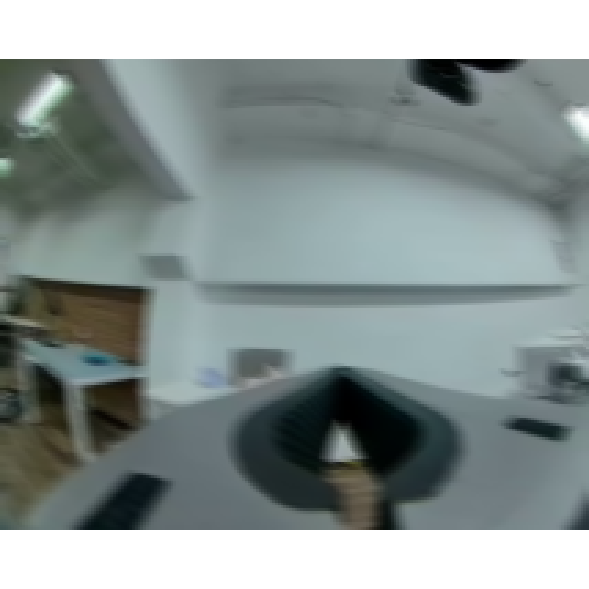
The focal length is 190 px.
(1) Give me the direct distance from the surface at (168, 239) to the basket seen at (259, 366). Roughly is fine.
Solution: 4 feet
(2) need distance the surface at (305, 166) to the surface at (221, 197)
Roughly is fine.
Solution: 3 feet
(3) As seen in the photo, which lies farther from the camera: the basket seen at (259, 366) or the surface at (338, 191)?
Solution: The surface at (338, 191)
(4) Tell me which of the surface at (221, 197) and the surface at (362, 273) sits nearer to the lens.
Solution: The surface at (362, 273)
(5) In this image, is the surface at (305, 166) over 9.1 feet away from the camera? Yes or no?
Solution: No
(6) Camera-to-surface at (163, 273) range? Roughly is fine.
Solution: 4 feet
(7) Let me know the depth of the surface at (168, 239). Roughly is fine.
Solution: 4 feet
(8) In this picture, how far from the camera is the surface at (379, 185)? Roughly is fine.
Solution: 5 feet
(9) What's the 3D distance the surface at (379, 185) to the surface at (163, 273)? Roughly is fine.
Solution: 6 feet
